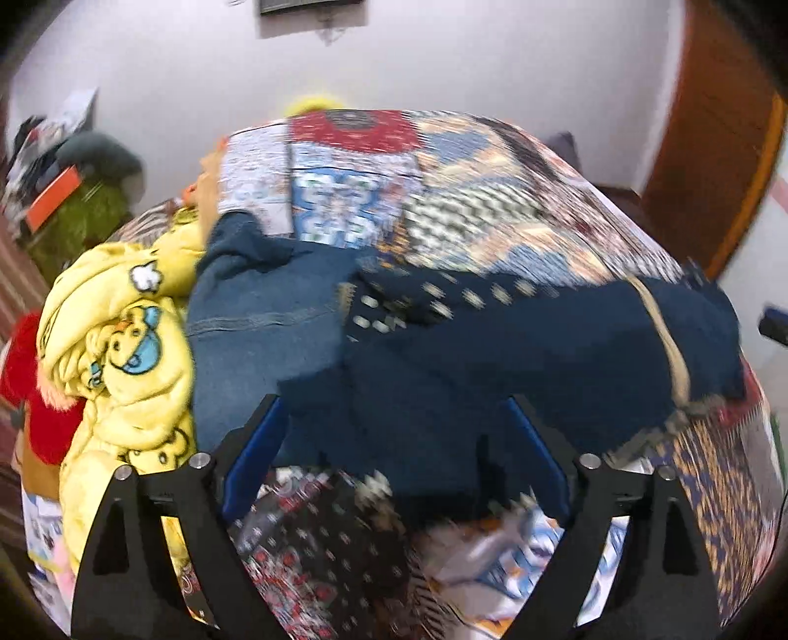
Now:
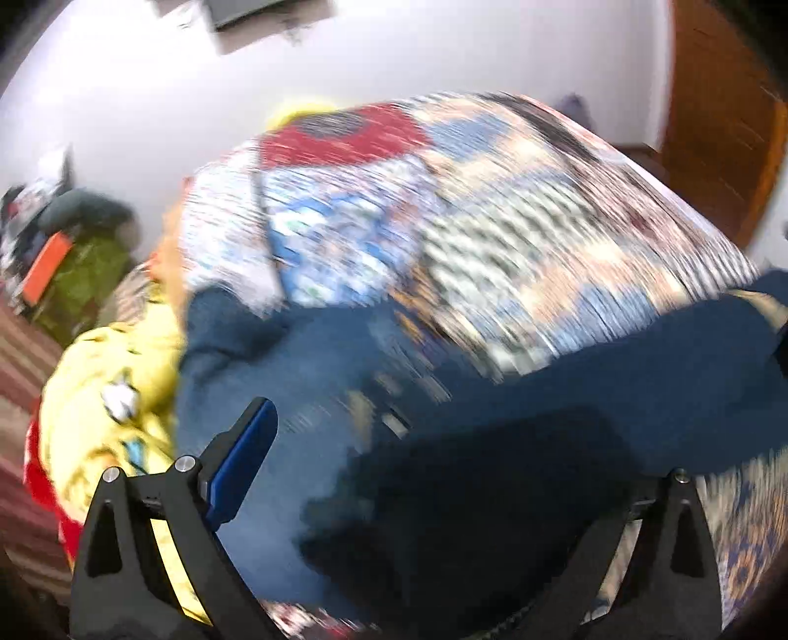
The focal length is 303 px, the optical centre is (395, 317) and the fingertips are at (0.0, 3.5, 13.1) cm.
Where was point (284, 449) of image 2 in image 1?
[276, 335]
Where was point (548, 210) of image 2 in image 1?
[502, 201]
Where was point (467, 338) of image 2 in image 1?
[426, 267]
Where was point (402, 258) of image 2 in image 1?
[387, 218]
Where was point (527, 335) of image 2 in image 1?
[468, 269]
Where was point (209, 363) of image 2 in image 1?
[229, 264]
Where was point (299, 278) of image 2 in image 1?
[307, 224]
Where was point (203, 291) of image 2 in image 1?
[232, 213]
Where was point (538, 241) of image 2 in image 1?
[488, 218]
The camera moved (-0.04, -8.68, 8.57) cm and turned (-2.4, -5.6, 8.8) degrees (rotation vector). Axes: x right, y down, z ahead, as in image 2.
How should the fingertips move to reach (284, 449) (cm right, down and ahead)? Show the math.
Match in image 1: (276, 335)
Lens distortion: too large to triangulate
Depth ~ 21.0 cm
Right of the camera ~ -8.7 cm
Down from the camera ~ 10.3 cm
From the fingertips = (right, down, depth) - fingertips = (-8.7, 10.3, 21.0) - (0.0, 3.5, 13.1) = (-8.7, 6.8, 7.9) cm
Would the fingertips close on that exact spot? no
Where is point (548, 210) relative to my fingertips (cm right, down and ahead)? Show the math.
Match in image 1: (502, 201)
Lens distortion: too large to triangulate
Depth ~ 25.7 cm
Right of the camera ~ 15.0 cm
Down from the camera ~ -10.5 cm
From the fingertips = (right, down, depth) - fingertips = (15.0, -10.5, 25.7) - (0.0, 3.5, 13.1) = (15.0, -14.0, 12.6) cm
Would the fingertips close on that exact spot? no
